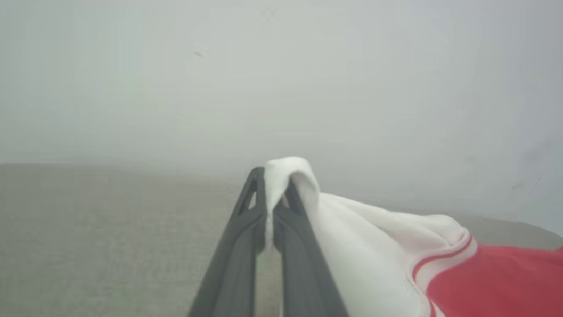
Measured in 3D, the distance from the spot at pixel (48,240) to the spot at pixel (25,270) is 0.036 m.
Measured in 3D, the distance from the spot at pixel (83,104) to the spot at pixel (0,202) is 0.274 m.
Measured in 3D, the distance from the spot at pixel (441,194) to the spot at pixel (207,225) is 0.600 m.
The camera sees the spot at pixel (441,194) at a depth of 0.655 m.
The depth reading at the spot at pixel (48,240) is 0.240 m.
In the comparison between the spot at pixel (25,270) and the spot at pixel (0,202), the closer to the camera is the spot at pixel (25,270).
